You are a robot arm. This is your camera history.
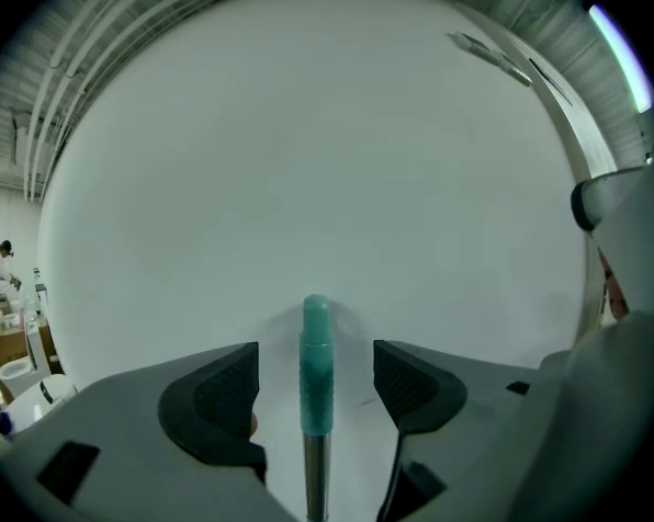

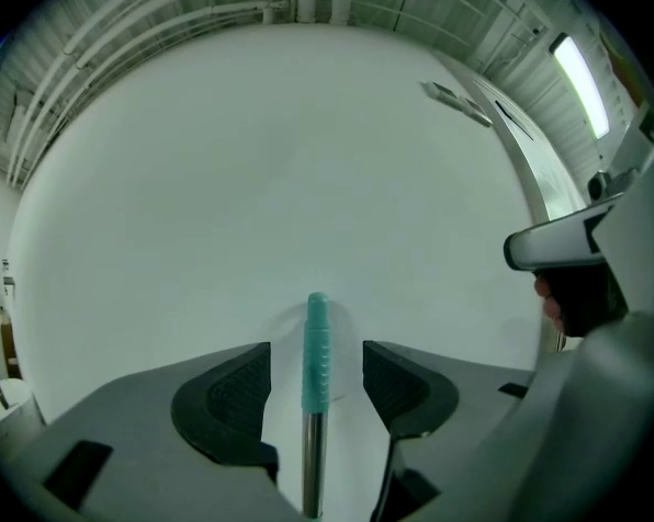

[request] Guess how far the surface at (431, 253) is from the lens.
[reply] 17.4 centimetres.
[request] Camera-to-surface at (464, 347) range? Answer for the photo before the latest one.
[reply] 12.2 centimetres.
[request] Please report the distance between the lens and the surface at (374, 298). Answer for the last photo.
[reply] 15.8 centimetres.
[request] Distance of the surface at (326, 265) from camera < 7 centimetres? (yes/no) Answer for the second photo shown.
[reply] No.
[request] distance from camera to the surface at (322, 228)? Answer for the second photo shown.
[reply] 17.2 centimetres.
